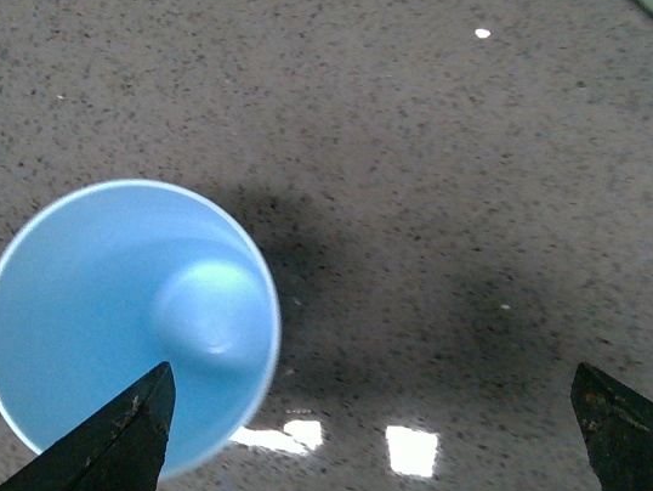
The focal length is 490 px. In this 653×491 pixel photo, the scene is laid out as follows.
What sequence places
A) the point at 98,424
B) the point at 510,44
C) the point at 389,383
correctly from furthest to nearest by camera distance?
the point at 510,44
the point at 389,383
the point at 98,424

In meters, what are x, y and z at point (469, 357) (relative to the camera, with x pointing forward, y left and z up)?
(0.196, -0.058, -0.046)

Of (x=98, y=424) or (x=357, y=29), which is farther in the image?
(x=357, y=29)

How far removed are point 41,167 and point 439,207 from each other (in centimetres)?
17.6

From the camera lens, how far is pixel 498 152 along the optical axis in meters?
0.21

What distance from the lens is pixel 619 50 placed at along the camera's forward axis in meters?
0.21

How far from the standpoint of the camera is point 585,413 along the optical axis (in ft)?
0.31

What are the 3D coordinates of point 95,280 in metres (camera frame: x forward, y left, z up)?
(0.161, 0.078, -0.012)

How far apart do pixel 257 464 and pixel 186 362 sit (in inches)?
2.00

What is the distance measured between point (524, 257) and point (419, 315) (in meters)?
0.05

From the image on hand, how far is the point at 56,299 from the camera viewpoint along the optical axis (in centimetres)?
14.5

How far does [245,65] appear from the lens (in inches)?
8.60

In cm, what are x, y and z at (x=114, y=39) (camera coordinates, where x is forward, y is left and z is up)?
(22.3, 9.7, 9.4)

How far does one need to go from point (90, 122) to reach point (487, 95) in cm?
17.6

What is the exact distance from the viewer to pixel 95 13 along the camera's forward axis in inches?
8.87

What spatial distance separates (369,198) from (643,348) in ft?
0.42

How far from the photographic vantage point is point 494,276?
0.657ft

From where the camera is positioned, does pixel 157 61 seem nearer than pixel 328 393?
No

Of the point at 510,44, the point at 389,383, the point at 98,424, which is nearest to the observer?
the point at 98,424

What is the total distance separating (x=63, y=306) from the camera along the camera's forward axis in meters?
0.15

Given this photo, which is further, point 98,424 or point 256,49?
point 256,49

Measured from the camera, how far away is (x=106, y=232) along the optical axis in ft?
0.49

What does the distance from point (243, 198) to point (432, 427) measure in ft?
0.41
